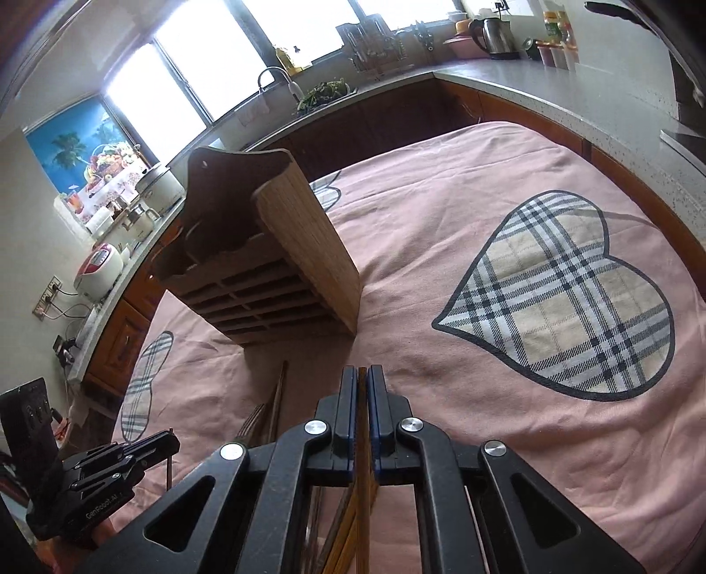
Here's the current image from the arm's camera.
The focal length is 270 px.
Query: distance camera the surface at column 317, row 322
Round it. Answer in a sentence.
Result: The z-distance from the camera to the surface at column 317, row 322 is 22 centimetres.
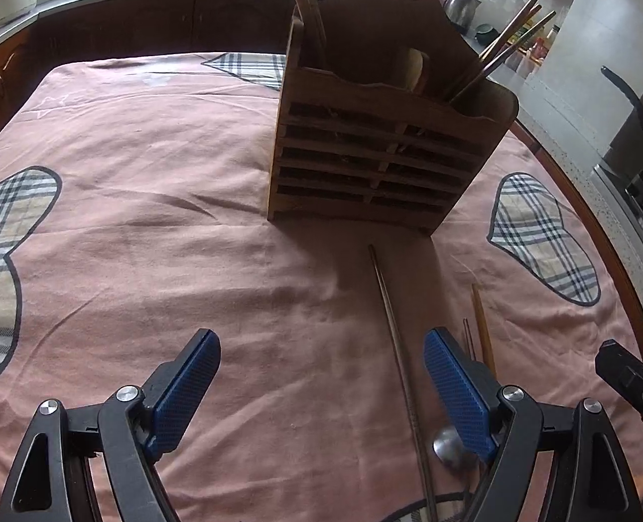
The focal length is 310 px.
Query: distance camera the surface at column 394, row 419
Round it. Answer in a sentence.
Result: The z-distance from the camera to the surface at column 394, row 419 is 16 centimetres.
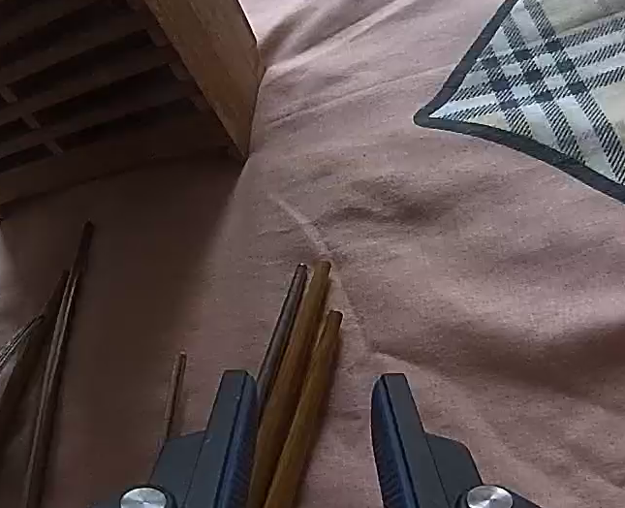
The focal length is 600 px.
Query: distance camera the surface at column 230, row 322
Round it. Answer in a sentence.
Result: The z-distance from the camera to the surface at column 230, row 322 is 18 centimetres.
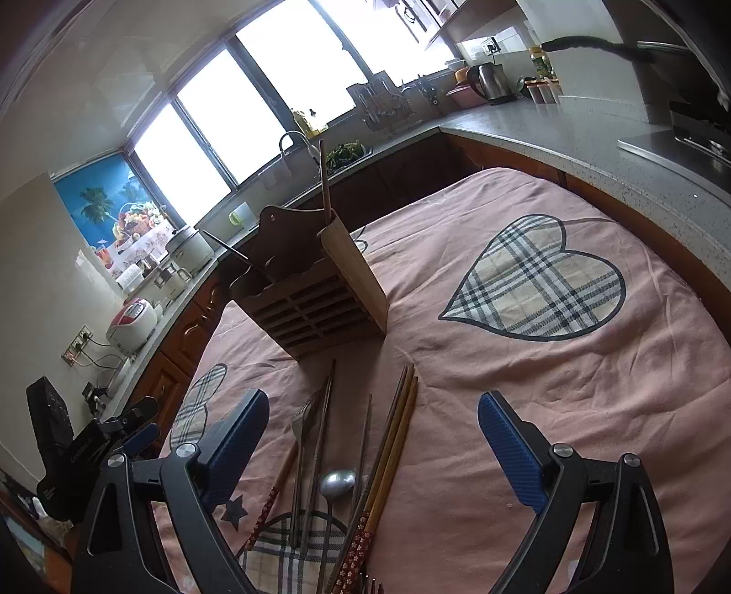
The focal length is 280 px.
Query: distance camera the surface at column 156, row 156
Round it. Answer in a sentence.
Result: The z-distance from the camera to the surface at column 156, row 156 is 163 centimetres.
